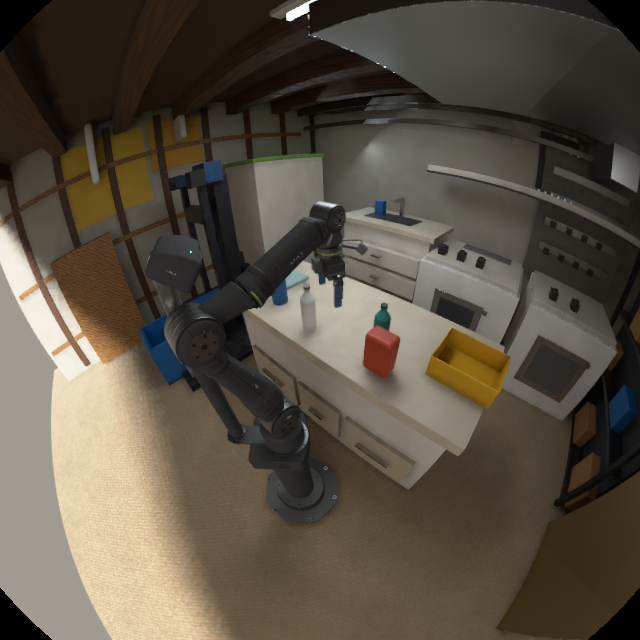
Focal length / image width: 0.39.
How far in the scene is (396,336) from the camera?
38.14 inches

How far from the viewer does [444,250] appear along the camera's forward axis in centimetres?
193.3

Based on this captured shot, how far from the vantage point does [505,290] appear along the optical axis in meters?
1.565

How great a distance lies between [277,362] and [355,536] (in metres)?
1.289

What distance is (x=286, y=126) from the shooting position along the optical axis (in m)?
2.894

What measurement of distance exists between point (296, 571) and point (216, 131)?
163.07 inches

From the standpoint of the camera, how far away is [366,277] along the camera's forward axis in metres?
2.656

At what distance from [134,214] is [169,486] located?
2673 millimetres

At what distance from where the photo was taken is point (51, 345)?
5.640 ft

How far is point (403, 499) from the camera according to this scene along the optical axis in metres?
1.262

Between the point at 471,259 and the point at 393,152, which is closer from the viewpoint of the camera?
the point at 471,259

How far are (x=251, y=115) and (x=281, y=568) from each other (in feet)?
14.637

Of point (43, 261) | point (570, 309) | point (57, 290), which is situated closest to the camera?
point (570, 309)

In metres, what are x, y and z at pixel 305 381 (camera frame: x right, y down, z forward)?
(-0.092, 0.389, 1.558)

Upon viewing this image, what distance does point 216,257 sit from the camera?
1.957 meters

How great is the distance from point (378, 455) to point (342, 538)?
0.584 m

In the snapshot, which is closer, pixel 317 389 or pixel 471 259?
pixel 317 389

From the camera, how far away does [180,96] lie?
151.6cm

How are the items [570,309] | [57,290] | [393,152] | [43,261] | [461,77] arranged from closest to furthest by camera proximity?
[461,77], [570,309], [43,261], [57,290], [393,152]

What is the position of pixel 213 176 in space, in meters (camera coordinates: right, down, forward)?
(-0.805, -1.085, 1.570)

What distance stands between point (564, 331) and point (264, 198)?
3.072 meters

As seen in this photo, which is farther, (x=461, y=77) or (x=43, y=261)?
(x=43, y=261)

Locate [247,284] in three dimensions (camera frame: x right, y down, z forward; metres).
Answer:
(-0.138, -0.068, 0.462)
